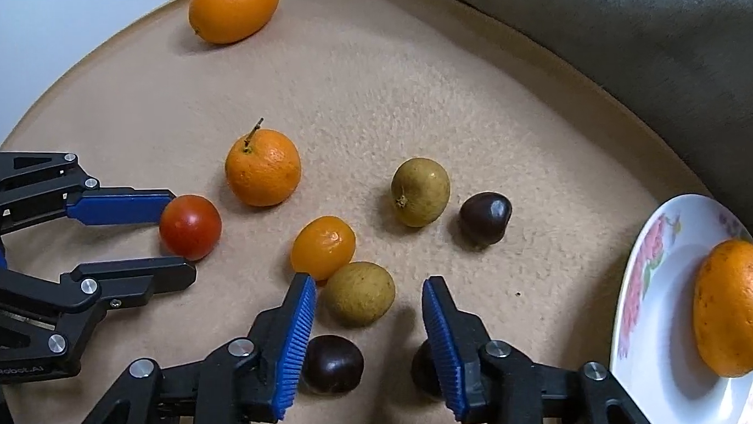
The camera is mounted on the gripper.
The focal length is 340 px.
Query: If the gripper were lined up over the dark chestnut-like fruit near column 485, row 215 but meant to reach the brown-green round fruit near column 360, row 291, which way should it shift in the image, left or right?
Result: left
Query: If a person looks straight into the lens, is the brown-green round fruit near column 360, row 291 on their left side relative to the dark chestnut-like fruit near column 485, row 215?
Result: no
